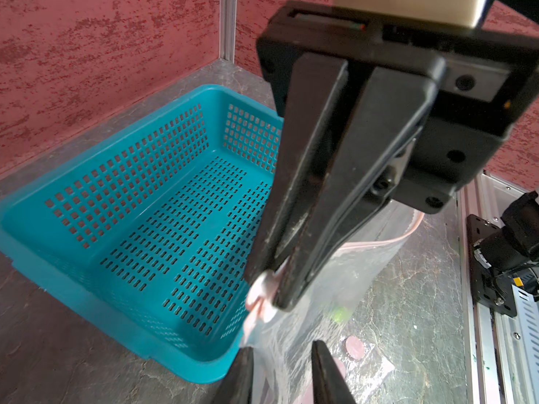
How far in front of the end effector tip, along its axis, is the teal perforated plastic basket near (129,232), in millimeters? 236
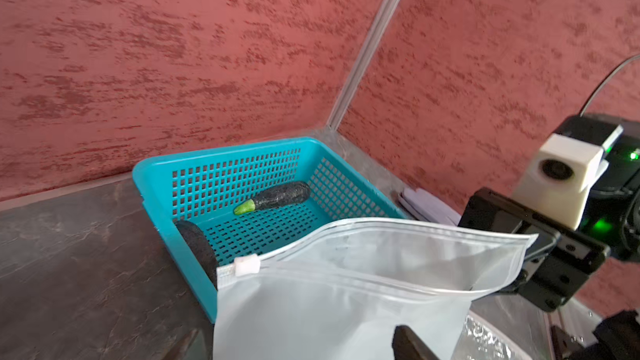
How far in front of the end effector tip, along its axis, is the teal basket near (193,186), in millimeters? 267
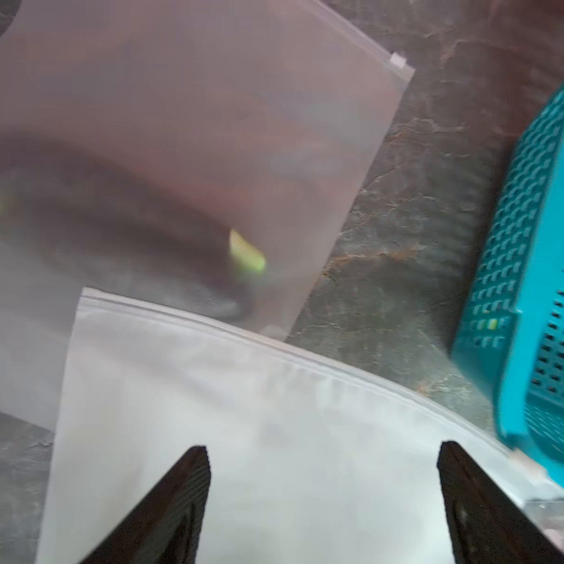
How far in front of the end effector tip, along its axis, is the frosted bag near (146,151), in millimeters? 166
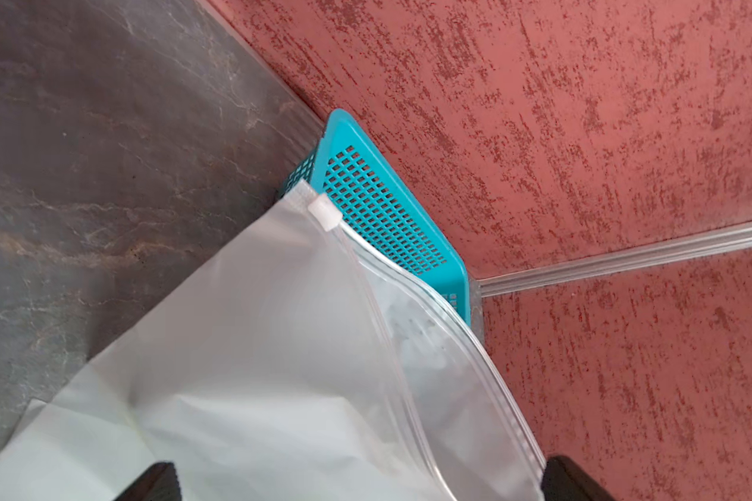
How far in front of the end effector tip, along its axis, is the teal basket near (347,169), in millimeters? 399
